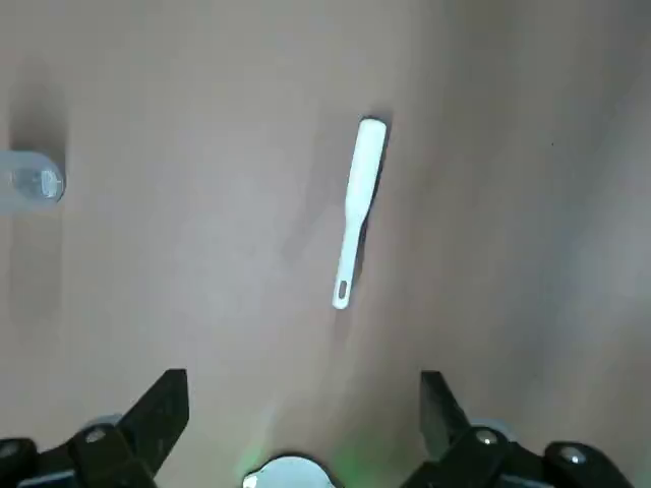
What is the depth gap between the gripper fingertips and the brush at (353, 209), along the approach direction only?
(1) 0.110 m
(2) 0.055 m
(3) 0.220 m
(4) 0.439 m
(4) 0.439 m
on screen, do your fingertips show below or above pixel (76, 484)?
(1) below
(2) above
(2) above
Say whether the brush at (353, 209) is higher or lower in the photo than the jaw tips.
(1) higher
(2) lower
(1) higher
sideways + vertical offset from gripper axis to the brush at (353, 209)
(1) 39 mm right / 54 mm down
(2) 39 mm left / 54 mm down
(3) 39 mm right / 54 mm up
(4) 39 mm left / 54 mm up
(3) 39 mm right / 54 mm up
